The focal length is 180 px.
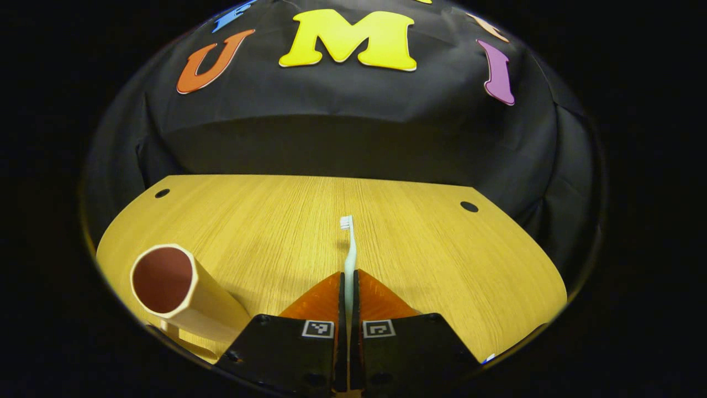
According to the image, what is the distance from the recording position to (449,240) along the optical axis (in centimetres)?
27.6

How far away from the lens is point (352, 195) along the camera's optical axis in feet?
1.306

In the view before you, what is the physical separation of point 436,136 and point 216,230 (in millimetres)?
567

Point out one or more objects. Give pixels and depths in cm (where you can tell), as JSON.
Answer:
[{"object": "pale wood-grain worktop", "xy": [420, 249], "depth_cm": 25.6}, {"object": "black cloth wall", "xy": [342, 132], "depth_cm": 40.2}, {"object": "toothbrush", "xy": [351, 262]}]

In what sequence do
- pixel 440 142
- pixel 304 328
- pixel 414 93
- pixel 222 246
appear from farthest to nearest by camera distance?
pixel 440 142 > pixel 414 93 > pixel 222 246 > pixel 304 328

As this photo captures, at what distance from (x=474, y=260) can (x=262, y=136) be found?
1.822 ft

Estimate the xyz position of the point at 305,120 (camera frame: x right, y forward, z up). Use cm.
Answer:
(-11.0, 37.4, 23.2)

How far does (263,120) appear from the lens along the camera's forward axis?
361mm

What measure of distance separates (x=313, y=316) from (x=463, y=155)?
57.3 centimetres

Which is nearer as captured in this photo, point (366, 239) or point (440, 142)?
point (366, 239)

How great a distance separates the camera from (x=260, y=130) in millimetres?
375

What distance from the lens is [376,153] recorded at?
44.3 centimetres

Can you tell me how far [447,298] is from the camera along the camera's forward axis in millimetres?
171

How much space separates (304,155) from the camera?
431 mm

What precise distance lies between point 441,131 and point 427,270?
1.347 ft

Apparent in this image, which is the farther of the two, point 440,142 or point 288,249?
point 440,142

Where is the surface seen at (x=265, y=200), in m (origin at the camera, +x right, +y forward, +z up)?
(-0.179, 0.343, 0.010)

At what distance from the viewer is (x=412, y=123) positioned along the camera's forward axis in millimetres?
394
